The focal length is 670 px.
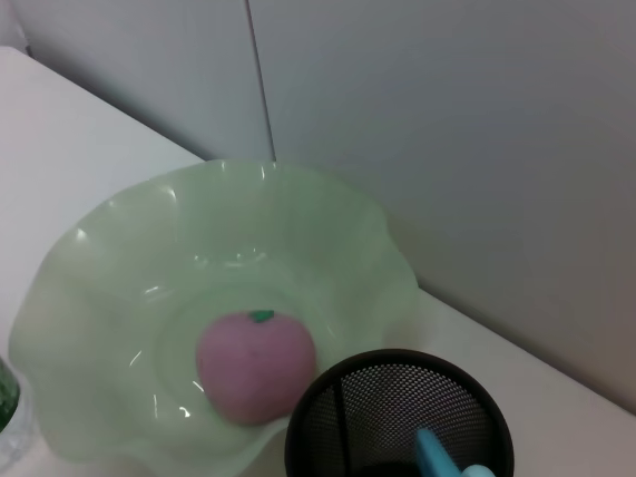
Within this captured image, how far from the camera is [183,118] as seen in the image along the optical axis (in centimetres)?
53.5

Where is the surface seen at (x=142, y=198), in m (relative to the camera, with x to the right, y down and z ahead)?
(-0.111, -0.025, 0.426)

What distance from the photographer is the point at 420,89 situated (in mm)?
323

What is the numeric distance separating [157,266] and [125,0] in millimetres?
201

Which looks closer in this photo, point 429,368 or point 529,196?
point 429,368

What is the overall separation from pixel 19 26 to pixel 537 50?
0.601 meters

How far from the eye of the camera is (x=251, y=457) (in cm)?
30.5

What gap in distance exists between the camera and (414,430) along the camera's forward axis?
11.90 inches

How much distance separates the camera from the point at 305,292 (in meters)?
0.429

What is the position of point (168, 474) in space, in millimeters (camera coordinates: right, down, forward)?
(-77, 122, 352)

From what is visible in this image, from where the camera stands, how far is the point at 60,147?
0.563 metres

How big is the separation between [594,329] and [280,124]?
0.221 m

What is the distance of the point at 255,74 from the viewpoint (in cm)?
41.8

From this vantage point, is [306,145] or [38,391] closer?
[38,391]

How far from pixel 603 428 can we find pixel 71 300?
0.981 ft

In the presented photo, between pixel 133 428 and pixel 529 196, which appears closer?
pixel 529 196

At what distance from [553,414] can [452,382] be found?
0.120 meters

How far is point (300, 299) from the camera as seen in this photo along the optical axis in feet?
1.403

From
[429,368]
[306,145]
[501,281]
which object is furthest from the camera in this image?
[306,145]

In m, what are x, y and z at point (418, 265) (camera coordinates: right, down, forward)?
(0.062, 0.017, 0.418)

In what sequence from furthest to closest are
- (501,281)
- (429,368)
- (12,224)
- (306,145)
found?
(12,224), (306,145), (501,281), (429,368)

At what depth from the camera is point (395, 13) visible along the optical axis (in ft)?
1.002

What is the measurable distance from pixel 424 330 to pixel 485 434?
0.147 m
